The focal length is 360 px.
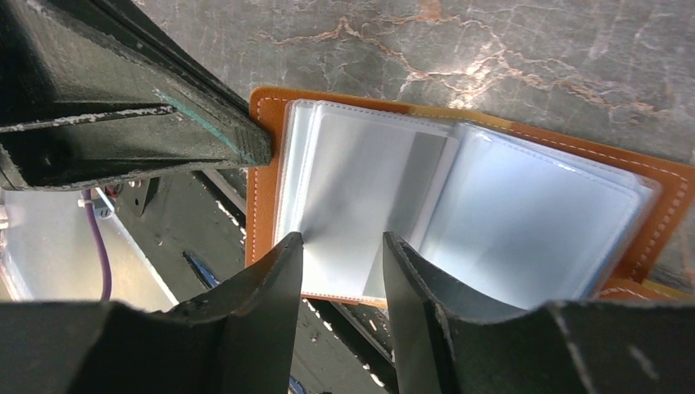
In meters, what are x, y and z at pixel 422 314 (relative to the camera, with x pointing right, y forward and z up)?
(0.016, 0.071, -0.024)

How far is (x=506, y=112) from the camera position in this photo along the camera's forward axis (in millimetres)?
141

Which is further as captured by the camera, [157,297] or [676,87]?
[157,297]

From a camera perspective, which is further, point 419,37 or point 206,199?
point 206,199

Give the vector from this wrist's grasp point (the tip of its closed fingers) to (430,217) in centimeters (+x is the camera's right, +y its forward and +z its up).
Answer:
(3.7, 0.1, 0.9)

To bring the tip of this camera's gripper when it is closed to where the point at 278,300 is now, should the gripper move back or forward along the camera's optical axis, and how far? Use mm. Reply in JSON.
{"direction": "back", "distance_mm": 58}

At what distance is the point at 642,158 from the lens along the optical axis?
11.5 centimetres

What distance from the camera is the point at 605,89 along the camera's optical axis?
122 millimetres

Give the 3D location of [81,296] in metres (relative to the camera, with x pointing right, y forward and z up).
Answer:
(-0.340, 0.451, -0.126)

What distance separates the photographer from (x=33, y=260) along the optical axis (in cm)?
54.8

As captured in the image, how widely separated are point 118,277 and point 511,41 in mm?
409

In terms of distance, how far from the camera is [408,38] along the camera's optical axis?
158mm

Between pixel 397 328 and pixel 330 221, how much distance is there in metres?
0.055

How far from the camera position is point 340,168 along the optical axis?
137mm

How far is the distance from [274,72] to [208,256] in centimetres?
14.9

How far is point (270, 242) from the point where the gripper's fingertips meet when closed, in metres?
0.031

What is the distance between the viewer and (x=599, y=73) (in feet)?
0.401

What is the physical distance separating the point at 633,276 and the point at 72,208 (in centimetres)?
51.9

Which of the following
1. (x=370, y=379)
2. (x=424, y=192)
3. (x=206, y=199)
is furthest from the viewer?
(x=206, y=199)

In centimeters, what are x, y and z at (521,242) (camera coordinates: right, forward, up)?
(6.4, 12.9, -1.6)

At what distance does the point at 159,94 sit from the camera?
0.113 metres

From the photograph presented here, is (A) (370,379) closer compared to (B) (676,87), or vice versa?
(B) (676,87)

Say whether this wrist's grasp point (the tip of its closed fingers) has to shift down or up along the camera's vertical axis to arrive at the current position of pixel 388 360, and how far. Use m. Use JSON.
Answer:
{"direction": "down", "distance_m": 0.080}

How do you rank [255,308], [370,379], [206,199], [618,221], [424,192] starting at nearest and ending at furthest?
1. [255,308]
2. [618,221]
3. [424,192]
4. [370,379]
5. [206,199]

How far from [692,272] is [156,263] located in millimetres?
348

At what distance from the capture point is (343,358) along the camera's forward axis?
21.3 cm

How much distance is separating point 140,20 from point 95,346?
0.391ft
